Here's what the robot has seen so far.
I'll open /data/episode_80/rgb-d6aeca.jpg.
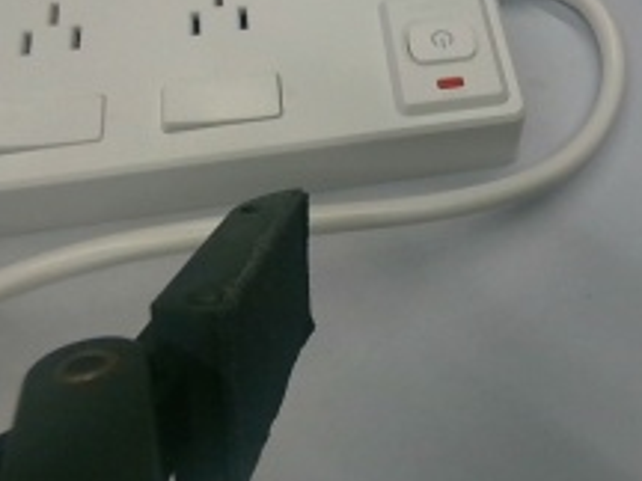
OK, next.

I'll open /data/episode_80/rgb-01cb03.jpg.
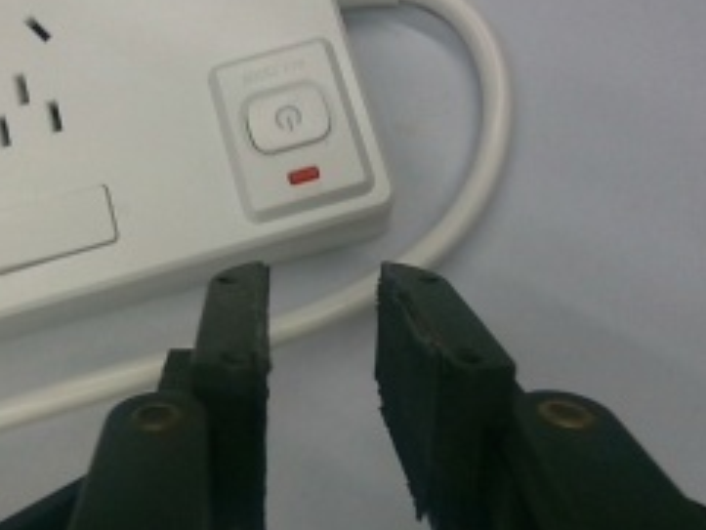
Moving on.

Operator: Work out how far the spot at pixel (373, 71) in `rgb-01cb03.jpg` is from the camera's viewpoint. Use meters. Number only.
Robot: 0.175
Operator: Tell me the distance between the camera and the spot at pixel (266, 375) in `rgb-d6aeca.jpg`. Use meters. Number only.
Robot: 0.085
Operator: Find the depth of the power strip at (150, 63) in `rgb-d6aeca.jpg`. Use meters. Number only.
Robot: 0.178
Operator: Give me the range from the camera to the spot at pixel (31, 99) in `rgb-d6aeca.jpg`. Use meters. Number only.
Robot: 0.177
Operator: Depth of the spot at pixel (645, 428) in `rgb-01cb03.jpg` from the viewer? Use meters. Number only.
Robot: 0.161
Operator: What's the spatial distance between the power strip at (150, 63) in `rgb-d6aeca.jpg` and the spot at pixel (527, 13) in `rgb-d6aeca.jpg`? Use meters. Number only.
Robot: 0.116
